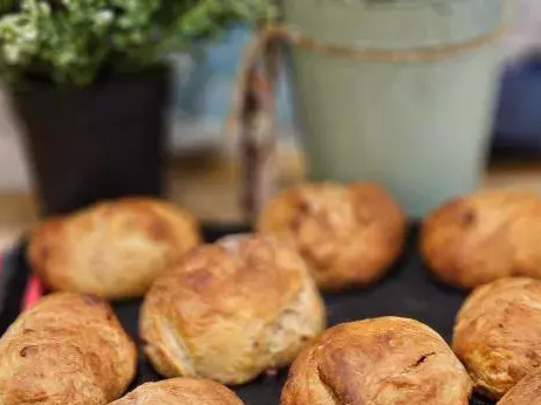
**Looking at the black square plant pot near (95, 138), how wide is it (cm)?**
approximately 8.2 cm

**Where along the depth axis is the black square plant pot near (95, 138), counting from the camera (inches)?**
approximately 35.0 in

